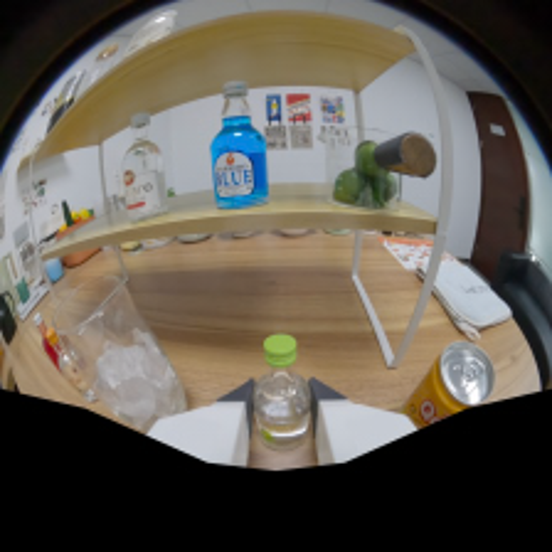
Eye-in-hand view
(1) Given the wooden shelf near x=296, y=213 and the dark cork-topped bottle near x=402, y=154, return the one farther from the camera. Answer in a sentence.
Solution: Of the wooden shelf near x=296, y=213 and the dark cork-topped bottle near x=402, y=154, the more remote from the camera is the wooden shelf.
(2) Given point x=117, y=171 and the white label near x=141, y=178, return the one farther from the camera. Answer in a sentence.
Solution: Of point x=117, y=171 and the white label near x=141, y=178, the more remote from the camera is point x=117, y=171.
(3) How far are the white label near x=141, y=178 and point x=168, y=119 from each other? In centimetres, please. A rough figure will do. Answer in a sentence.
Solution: Between the white label near x=141, y=178 and point x=168, y=119, the distance is 218 centimetres.
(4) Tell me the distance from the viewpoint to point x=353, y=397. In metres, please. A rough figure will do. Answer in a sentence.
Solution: Point x=353, y=397 has a depth from the camera of 0.17 metres.
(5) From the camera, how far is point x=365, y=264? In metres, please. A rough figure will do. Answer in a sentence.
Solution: Looking through the camera, point x=365, y=264 is about 0.40 metres away.
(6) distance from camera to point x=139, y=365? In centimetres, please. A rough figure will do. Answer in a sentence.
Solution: The depth of point x=139, y=365 is 10 centimetres.
